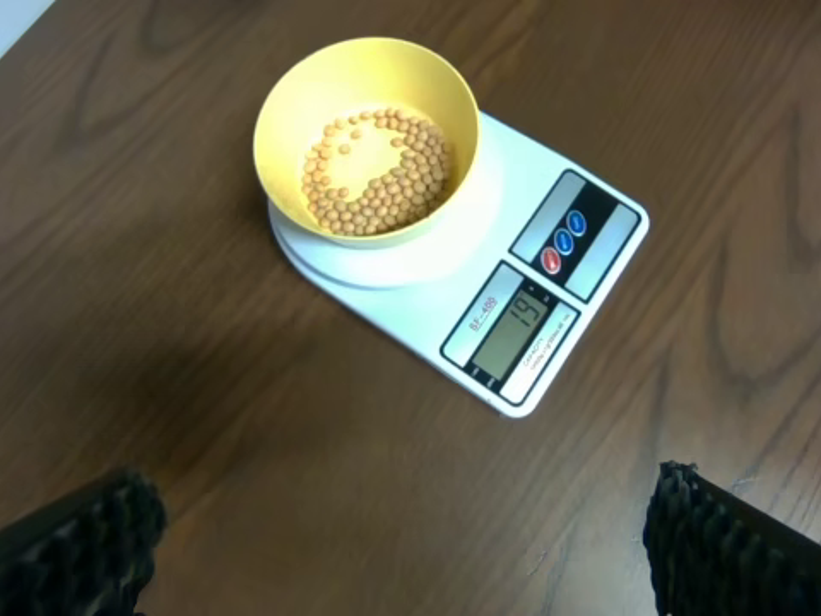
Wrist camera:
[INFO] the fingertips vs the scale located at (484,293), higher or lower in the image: Lower
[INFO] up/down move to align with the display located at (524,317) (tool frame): 2.9 inches down
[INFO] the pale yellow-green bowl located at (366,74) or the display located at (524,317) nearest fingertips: The display
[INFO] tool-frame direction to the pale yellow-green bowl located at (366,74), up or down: Up
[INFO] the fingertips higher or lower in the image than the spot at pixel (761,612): Higher
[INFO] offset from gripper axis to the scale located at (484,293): 1.8 inches right / 2.4 inches down
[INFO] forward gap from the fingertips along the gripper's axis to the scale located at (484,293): 8.7 inches
